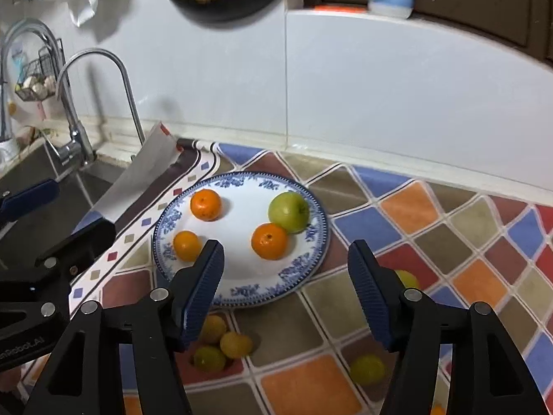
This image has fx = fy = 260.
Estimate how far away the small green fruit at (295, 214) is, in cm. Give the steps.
Physical size ~ 4.9 cm
Edges: (272, 200), (308, 222)
Size in pixels = sqrt((308 - 272)**2 + (222 - 200)**2) = 42 px
Distance = focal length * physical size / size in pixels = 260 * 4.9 / 42 = 30.3 cm
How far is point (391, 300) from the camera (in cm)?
7.2
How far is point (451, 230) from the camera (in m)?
0.299
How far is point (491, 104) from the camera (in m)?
0.251
